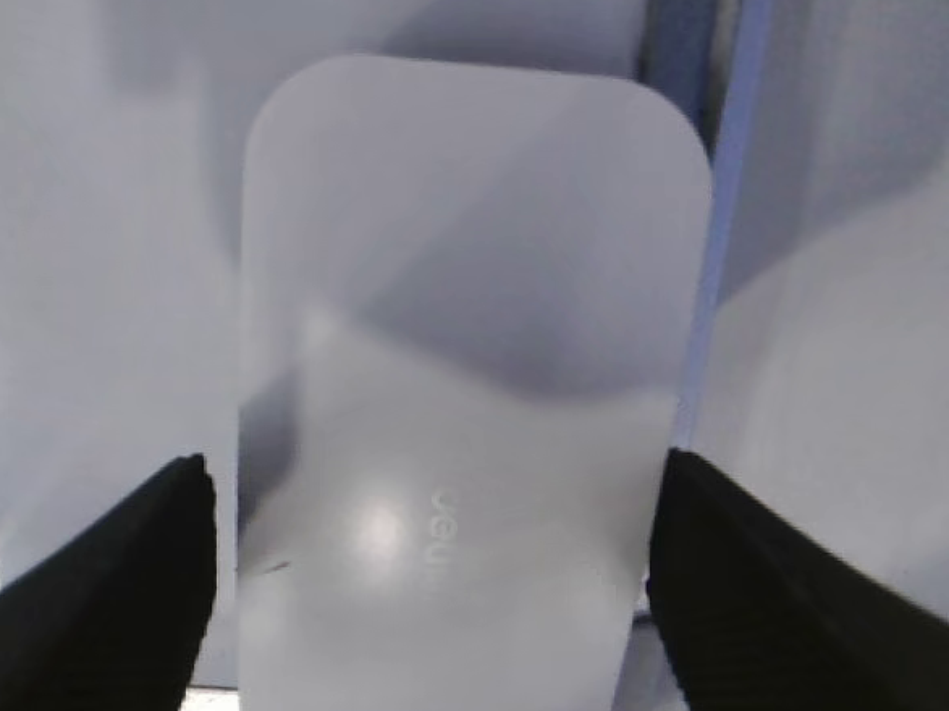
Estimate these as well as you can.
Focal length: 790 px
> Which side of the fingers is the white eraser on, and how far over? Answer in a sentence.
Seen from the wrist camera, the white eraser is offset from the fingertips by 0.2 inches right.
